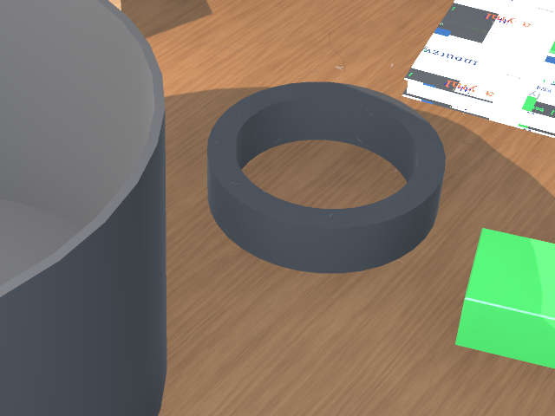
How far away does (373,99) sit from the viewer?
0.489 meters

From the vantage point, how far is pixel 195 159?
491mm

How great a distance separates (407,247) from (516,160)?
0.084 meters

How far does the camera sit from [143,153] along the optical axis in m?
0.307

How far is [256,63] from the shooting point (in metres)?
0.551

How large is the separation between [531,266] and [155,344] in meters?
0.144

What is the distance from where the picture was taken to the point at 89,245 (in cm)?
28.3

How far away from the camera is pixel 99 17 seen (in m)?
0.372

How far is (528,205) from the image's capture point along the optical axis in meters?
0.475

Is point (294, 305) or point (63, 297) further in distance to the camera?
point (294, 305)

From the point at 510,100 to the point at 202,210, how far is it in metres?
0.156

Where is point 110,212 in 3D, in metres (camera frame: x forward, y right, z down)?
(0.288, -0.043, 0.001)

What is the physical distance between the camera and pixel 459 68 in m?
0.535

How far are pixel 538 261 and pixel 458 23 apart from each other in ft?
0.626

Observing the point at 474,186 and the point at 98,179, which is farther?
the point at 474,186

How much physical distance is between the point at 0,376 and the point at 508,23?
1.210 ft

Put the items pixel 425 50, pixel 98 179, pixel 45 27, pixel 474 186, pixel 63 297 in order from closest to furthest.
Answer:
pixel 63 297
pixel 45 27
pixel 98 179
pixel 474 186
pixel 425 50

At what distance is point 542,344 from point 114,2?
0.269 metres

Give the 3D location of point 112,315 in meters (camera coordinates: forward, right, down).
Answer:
(0.309, -0.046, 0.030)

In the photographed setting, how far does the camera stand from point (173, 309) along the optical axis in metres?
0.421

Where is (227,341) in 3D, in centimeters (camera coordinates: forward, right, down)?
(41.0, -1.8, 4.9)

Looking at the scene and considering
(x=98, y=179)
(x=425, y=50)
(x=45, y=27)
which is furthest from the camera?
(x=425, y=50)

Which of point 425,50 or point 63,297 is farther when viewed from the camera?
point 425,50
